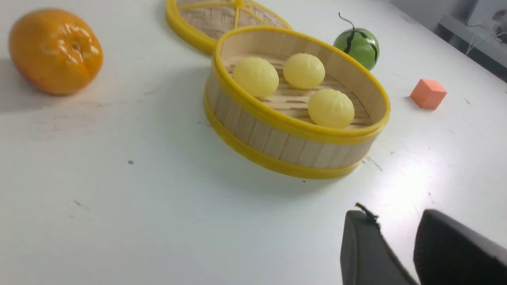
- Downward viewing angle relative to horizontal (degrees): 38 deg
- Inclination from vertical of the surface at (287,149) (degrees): 3 deg
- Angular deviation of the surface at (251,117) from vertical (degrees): 3 deg
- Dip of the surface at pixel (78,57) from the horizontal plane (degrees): 49 deg
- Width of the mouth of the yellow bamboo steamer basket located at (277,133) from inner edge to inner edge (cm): 19.4 cm
